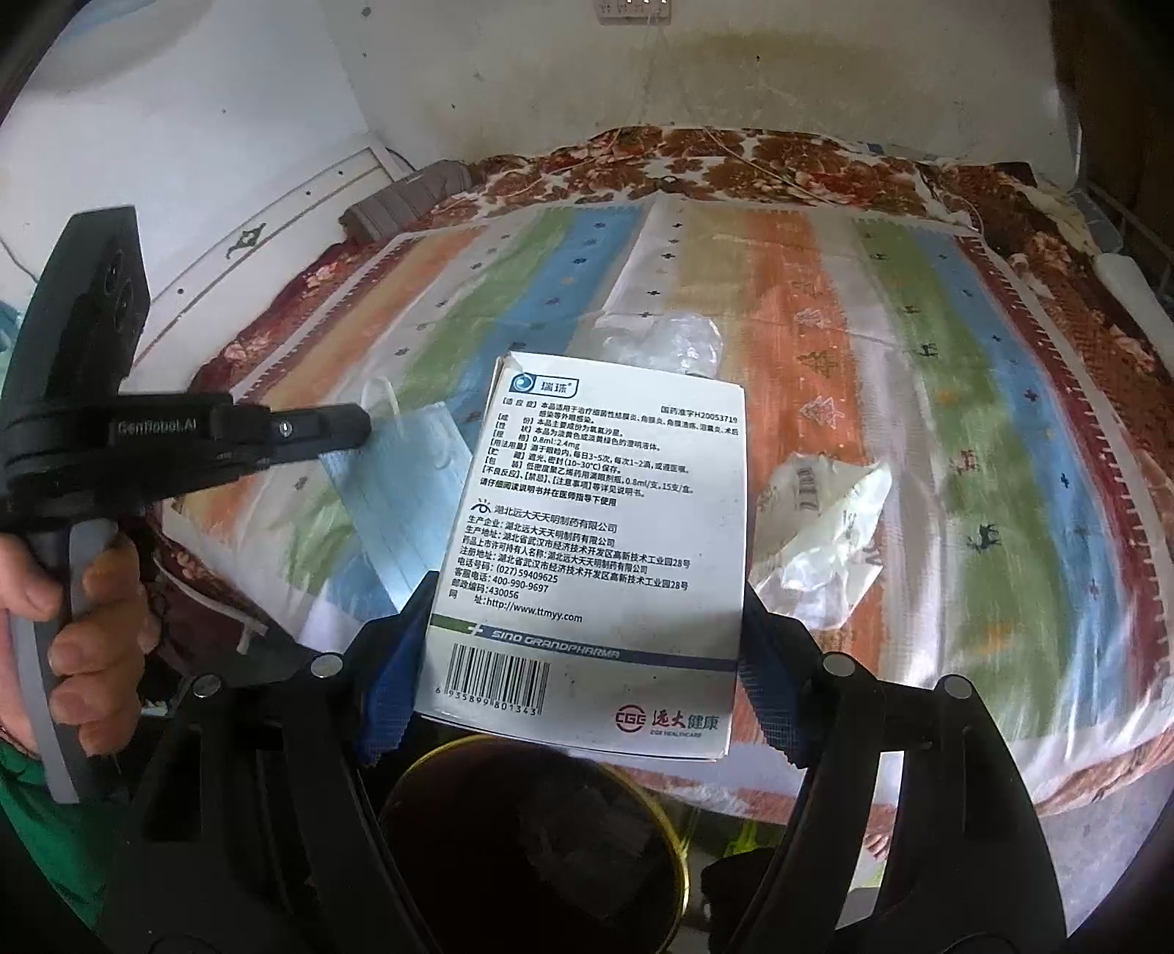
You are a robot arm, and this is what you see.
Q1. I need the 3D location of the face mask in the camera's coordinate frame (x right, y down, z forward). What is it in meters?
A1. (-0.065, 0.016, 0.164)

